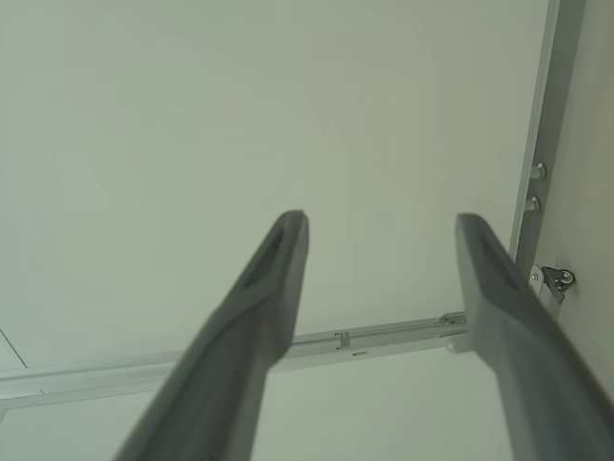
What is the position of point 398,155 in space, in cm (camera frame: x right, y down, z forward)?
(17.8, -14.5, 87.5)

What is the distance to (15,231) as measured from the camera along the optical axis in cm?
95.9

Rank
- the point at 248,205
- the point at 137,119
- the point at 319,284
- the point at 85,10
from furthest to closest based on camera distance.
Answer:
the point at 319,284 > the point at 248,205 > the point at 137,119 > the point at 85,10

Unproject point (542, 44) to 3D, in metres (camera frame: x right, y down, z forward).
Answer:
(0.415, -0.328, 0.742)

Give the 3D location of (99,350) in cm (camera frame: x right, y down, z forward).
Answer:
(-48.1, 27.8, 116.7)

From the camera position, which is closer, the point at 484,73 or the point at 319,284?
the point at 484,73

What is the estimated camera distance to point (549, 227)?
3.159 ft

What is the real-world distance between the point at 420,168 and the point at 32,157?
713 mm

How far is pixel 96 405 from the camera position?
1076 millimetres

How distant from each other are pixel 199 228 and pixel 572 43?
79.9 centimetres

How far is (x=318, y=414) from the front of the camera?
94.7 centimetres

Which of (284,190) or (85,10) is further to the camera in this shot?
(284,190)

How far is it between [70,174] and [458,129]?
724 mm

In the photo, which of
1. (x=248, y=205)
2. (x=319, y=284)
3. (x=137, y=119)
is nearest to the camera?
(x=137, y=119)

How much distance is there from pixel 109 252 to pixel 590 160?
95.5 cm

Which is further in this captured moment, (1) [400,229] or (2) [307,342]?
(2) [307,342]

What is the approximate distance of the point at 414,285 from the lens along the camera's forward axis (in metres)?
1.078

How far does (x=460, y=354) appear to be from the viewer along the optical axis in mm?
1005

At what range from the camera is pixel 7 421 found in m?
1.072

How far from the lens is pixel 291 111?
81.9 centimetres

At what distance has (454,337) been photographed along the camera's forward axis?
3.345ft

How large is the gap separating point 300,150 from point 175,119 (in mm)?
226

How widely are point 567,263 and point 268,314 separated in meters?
0.989
